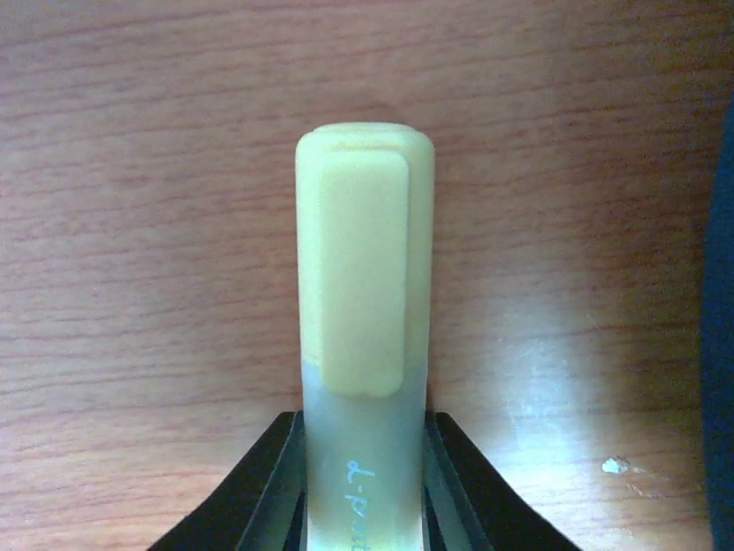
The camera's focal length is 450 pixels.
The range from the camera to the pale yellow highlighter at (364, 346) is 8.1 cm.
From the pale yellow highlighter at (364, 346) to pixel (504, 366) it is 3.3 cm.
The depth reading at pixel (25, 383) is 10.2 cm.
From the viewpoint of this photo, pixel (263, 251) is 9.2 cm away.
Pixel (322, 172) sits 7.7 cm from the camera.
